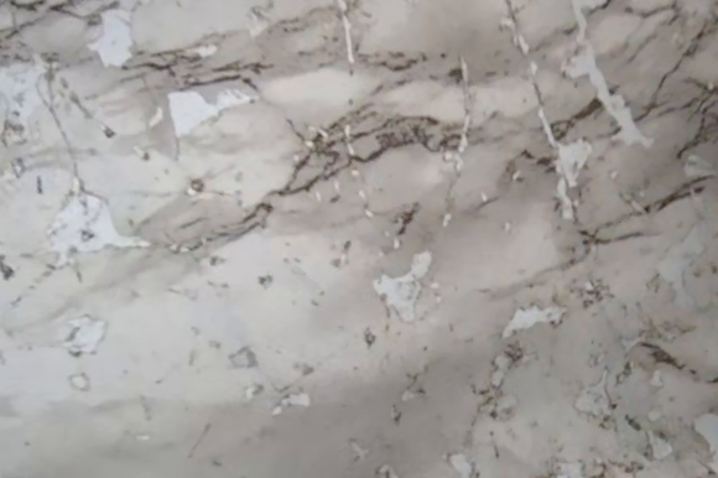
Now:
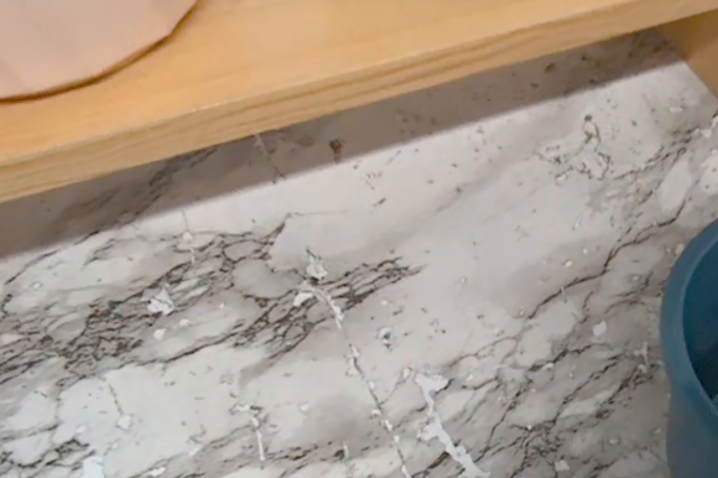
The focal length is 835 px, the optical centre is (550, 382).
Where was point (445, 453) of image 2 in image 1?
[596, 101]
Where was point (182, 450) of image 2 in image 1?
[241, 25]
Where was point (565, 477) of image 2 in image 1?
out of view
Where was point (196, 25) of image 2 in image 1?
out of view
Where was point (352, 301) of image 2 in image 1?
out of view
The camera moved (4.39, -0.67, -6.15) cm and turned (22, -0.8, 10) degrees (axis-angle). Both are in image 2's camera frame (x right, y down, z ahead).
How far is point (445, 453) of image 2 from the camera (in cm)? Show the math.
Match in image 1: (596, 101)
Lens distortion: small, but non-square pixels can throw off triangulation
Estimated depth ~ 26.9 cm
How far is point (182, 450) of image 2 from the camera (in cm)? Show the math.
Match in image 1: (241, 25)
Lens distortion: small, but non-square pixels can throw off triangulation
Estimated depth ~ 26.5 cm
